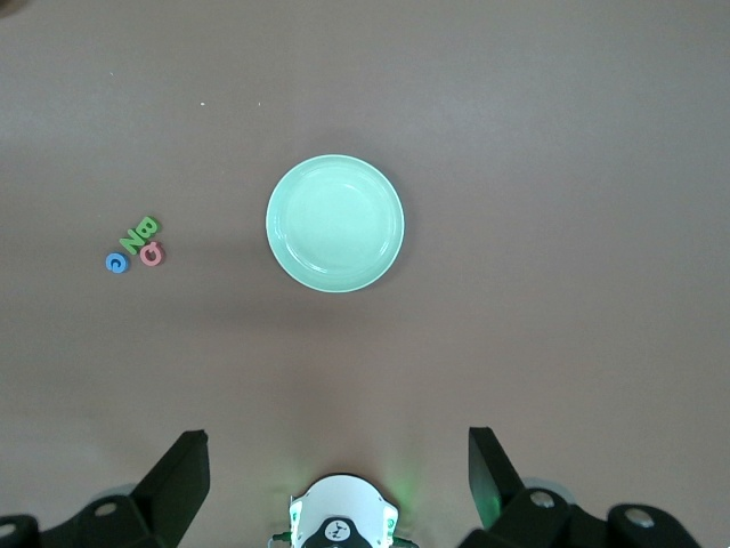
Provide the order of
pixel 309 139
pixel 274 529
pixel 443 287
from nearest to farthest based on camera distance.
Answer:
pixel 309 139 → pixel 443 287 → pixel 274 529

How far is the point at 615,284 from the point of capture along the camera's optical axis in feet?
2.17

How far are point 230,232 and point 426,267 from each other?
0.30m

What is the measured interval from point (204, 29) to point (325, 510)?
29.02 inches

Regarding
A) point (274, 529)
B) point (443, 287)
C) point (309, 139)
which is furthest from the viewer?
point (274, 529)

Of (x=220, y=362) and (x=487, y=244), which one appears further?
(x=220, y=362)

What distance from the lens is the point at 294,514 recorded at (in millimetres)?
749

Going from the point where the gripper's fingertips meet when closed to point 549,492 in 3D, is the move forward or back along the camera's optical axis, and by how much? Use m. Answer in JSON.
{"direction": "back", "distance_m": 0.058}

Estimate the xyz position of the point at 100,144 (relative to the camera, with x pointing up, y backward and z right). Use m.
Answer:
(0.194, -0.645, -0.393)

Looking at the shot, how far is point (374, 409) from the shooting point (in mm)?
724

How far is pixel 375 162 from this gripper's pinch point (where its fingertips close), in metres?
0.52

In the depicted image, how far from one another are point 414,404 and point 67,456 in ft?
2.02

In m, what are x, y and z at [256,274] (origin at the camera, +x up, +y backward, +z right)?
(0.002, -0.680, -0.172)

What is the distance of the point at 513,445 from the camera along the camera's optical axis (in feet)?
2.39

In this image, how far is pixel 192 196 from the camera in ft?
2.15

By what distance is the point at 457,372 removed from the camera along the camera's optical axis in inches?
27.71

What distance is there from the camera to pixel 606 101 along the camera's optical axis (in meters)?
0.60

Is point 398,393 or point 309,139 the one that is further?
point 398,393

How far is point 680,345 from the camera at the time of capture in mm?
678

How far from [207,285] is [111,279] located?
154 mm

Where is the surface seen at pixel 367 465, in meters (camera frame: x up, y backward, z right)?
(-0.322, -0.749, 0.001)

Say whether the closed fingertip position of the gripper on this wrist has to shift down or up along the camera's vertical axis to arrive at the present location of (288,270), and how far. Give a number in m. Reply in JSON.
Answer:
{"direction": "up", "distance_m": 0.068}

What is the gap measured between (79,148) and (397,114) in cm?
47.2

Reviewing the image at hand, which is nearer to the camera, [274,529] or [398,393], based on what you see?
[398,393]

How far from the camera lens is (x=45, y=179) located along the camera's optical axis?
66.0 cm

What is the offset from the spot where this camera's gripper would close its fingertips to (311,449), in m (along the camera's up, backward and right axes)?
(-0.234, -0.582, -0.083)

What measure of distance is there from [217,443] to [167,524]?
2.289 feet
